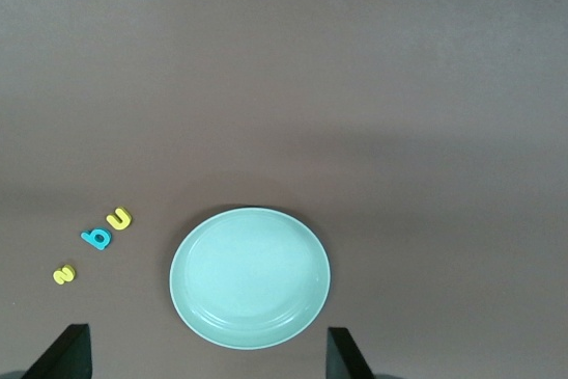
### how far is the blue plate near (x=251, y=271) off the gripper centerline, left or right, in m? A rough figure will do. Just the number. Positive means right.
0.03

### How much further along its pointing direction must the tool tip go to reach the level of the blue plate, in m? A rough figure will do. Just the number.
0.34

